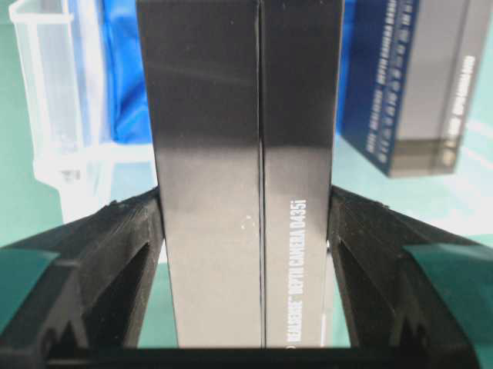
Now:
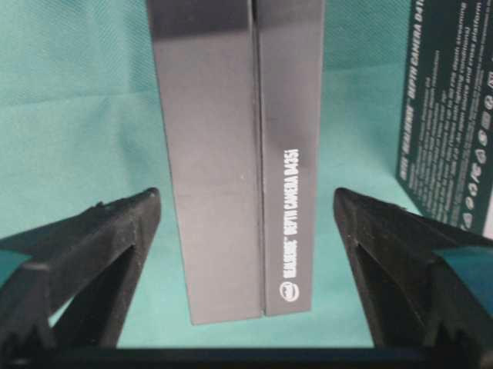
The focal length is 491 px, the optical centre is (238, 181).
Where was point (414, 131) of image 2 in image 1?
hidden
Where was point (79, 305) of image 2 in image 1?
on the gripper
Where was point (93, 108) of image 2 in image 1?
hidden
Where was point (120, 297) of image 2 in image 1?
on the gripper
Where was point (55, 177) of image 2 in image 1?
hidden
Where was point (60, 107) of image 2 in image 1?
hidden
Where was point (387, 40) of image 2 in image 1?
hidden
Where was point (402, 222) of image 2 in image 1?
on the gripper
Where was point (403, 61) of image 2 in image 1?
hidden
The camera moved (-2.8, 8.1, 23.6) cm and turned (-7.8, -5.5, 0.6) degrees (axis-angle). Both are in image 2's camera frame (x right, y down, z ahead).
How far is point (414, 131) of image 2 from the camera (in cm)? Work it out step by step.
Match in image 1: hidden, so can't triangulate
Depth: about 25.6 cm
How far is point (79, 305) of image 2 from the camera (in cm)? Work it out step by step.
Match in image 1: it moves with the camera, so can't triangulate
Depth: about 13.0 cm
